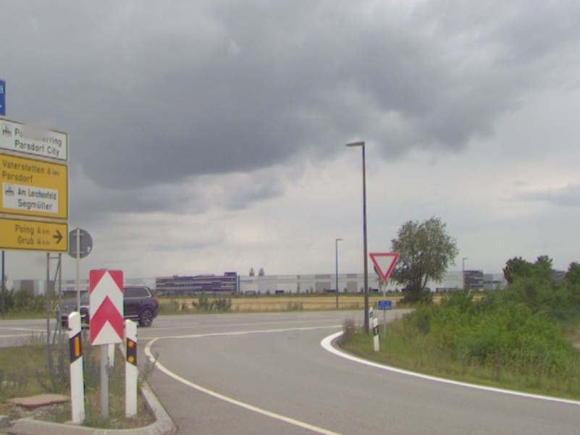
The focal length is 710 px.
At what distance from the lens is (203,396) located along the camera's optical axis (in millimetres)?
9635

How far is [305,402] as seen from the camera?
9.55 metres

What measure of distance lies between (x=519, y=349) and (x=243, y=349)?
742cm

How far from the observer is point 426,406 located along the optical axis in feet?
32.3

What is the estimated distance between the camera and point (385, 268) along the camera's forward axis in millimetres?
26733

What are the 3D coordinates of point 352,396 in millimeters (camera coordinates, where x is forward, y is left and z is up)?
(10471, -909, -2536)

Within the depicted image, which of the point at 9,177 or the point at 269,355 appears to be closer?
the point at 9,177

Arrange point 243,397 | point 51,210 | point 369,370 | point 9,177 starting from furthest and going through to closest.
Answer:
point 369,370 > point 51,210 > point 9,177 > point 243,397

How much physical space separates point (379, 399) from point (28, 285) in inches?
1541

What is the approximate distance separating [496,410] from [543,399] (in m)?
2.31

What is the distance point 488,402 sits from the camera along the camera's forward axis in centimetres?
1075

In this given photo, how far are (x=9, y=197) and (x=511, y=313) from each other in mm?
16942

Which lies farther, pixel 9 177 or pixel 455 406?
pixel 9 177

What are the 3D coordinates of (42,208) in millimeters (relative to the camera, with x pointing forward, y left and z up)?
(12985, 4652, 171)

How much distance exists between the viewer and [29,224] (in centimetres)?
1267

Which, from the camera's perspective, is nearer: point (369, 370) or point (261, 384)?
point (261, 384)

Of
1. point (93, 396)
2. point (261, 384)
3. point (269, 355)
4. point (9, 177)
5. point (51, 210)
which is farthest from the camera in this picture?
point (269, 355)

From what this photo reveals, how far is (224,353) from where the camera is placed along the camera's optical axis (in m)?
18.4

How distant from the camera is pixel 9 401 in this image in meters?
7.85

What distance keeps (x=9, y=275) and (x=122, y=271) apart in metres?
38.2

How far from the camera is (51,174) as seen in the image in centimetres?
1324

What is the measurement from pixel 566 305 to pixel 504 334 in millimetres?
53034

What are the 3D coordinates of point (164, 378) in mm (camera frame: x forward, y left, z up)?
(11545, 2089, -2584)
